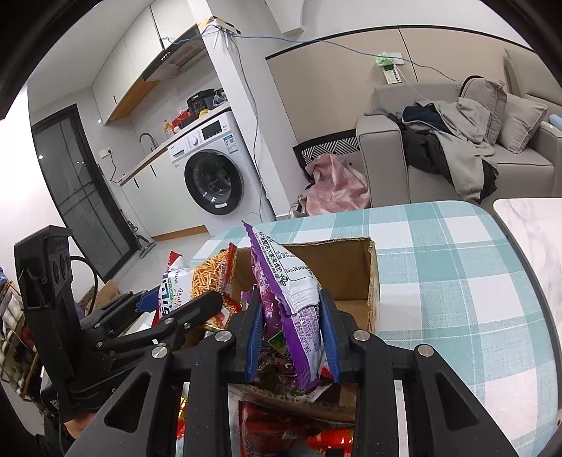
How do the spot at (x=279, y=415) and the spot at (x=261, y=147) compare, which is closer to the camera?
Answer: spot at (x=279, y=415)
how far the spot at (x=279, y=415) from the spot at (x=171, y=319)
(Unit: mm) Number only.
Answer: 120
what depth is the spot at (x=125, y=234) at
(Unit: mm) Number only.
Answer: 2014
How far into the scene is the spot at (x=314, y=115), counting from the camera? (Unit: mm) Number only.
Answer: 1524
Can you tell how far the spot at (x=328, y=324) is from the camera? (Unit: mm) Number only.
Answer: 87
Find the distance between the spot at (x=261, y=147) and the spot at (x=125, y=234). (Unit: mm) Number only.
Answer: 2022
